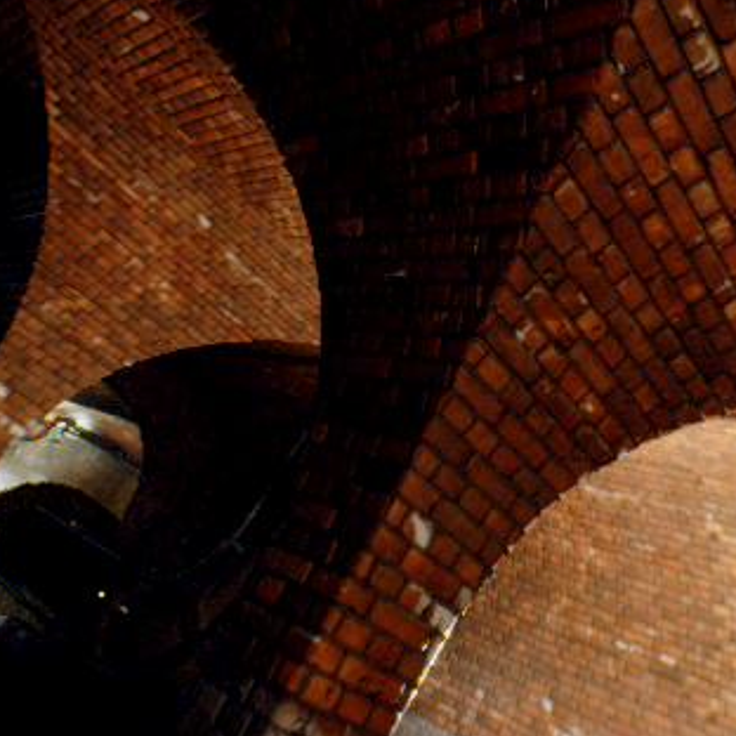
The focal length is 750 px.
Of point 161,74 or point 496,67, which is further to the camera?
point 161,74

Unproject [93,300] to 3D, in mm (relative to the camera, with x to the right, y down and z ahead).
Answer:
(-2183, -587, 6543)

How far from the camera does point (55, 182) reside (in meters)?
5.91

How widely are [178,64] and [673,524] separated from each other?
5.06 m

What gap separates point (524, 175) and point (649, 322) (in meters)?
0.76

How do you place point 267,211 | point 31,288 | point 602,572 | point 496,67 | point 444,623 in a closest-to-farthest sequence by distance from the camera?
point 496,67 < point 444,623 < point 267,211 < point 31,288 < point 602,572

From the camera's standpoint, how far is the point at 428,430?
2.52 m

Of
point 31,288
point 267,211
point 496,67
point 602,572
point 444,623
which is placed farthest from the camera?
point 602,572

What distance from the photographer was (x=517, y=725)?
23.8 feet

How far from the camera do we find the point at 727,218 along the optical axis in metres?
2.42

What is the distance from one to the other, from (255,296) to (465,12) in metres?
4.39

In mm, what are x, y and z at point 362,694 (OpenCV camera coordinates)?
(4, 1036, 2561)

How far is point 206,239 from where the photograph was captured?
20.4ft

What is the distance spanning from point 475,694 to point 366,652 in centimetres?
578

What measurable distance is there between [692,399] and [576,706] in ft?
16.3

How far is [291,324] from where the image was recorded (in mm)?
6816

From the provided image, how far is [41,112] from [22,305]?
1585 millimetres

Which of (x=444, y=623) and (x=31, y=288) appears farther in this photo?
(x=31, y=288)

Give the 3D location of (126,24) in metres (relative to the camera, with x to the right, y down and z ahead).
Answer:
(-1.38, -2.02, 4.51)

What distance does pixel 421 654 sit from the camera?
8.83 ft

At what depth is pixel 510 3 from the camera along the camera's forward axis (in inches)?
89.6

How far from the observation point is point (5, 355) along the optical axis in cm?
649

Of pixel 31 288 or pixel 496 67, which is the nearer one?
pixel 496 67
